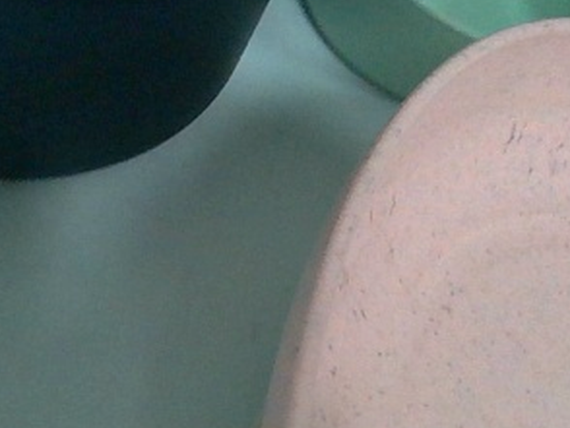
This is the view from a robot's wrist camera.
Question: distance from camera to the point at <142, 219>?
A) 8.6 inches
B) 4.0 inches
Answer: A

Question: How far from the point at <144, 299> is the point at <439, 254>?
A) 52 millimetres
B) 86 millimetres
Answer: B

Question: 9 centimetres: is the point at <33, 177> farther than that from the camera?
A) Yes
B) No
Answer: A

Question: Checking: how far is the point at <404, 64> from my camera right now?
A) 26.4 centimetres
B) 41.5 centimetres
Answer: A

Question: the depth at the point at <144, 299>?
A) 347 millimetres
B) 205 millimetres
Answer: B

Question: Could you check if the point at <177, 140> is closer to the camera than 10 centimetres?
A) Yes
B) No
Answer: B

